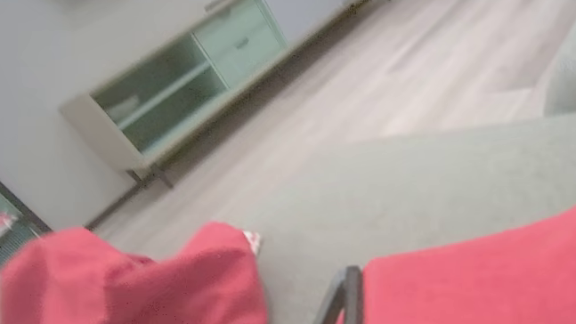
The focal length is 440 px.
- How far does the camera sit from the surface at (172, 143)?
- Roughly 2.090 metres.
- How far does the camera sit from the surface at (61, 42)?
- Roughly 2.222 metres.
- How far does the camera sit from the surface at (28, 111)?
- Roughly 2.126 metres.
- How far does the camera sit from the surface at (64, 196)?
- Roughly 2.174 metres.
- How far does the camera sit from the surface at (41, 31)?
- Roughly 2.177 metres.
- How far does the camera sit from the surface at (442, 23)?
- Roughly 1.985 metres.
